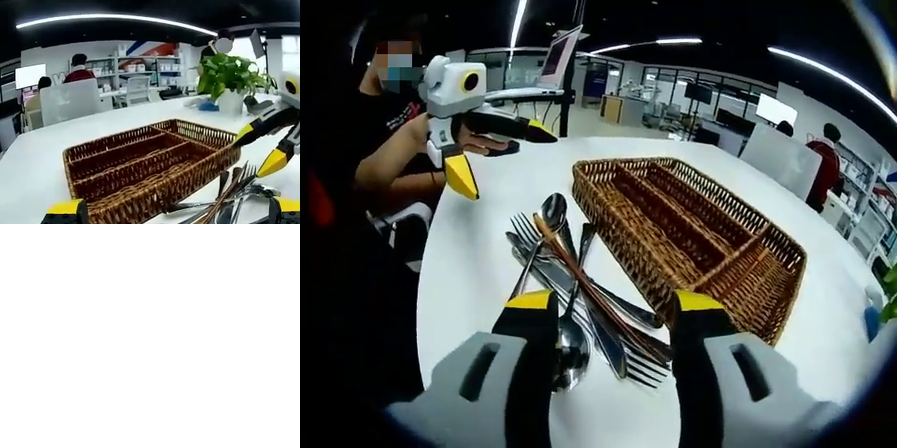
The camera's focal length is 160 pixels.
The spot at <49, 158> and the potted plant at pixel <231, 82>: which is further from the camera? The potted plant at pixel <231, 82>.
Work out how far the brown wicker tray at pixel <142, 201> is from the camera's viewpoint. 181 millimeters.
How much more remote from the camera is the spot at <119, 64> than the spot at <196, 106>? 3067 millimeters.
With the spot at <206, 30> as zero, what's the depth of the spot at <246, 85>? -3351 millimeters.
